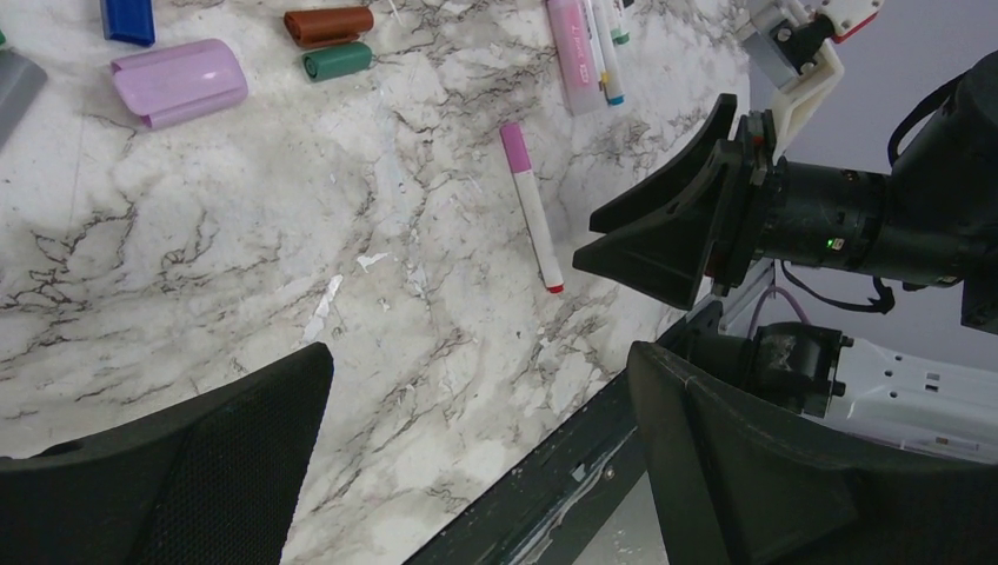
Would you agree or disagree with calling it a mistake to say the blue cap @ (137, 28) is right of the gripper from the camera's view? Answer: Agree.
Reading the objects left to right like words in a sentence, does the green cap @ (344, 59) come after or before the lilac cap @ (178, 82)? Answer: After.
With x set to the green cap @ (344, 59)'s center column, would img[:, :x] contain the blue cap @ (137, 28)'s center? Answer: Yes.
